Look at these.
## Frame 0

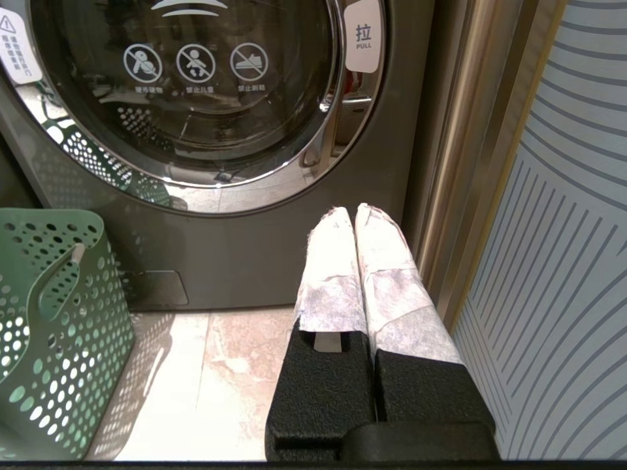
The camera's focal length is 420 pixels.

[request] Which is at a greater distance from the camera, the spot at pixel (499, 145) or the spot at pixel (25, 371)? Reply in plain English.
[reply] The spot at pixel (25, 371) lies farther out.
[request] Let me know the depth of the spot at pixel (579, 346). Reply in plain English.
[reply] About 272 mm from the camera.
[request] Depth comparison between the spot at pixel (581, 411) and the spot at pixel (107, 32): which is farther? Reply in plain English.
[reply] The spot at pixel (107, 32) is more distant.
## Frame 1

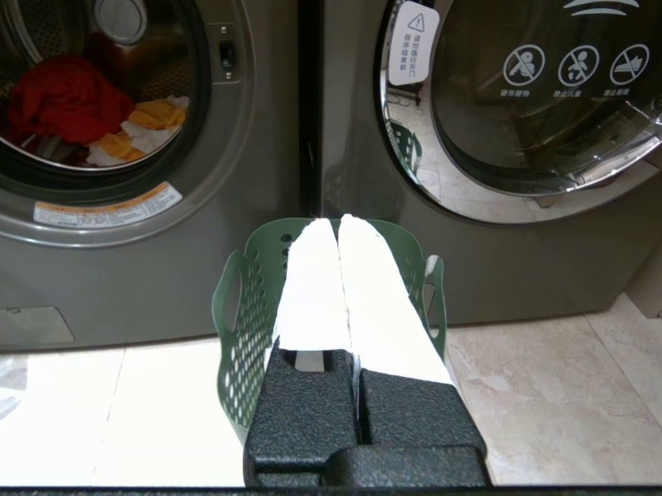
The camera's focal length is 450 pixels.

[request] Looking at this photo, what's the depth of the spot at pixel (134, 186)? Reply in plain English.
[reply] I'd say 702 mm.
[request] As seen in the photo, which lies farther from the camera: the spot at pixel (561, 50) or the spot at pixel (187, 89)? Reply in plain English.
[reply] My answer is the spot at pixel (187, 89).
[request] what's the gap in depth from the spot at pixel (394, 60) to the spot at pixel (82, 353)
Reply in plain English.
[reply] Looks like 300 mm.
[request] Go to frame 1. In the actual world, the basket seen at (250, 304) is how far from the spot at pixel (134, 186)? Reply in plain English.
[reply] Looks like 268 mm.
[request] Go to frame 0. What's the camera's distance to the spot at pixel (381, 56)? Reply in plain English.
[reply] Depth: 601 mm.
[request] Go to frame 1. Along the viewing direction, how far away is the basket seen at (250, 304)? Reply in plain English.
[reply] About 711 mm.
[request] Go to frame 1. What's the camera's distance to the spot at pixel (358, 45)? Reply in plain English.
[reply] Looks like 577 mm.
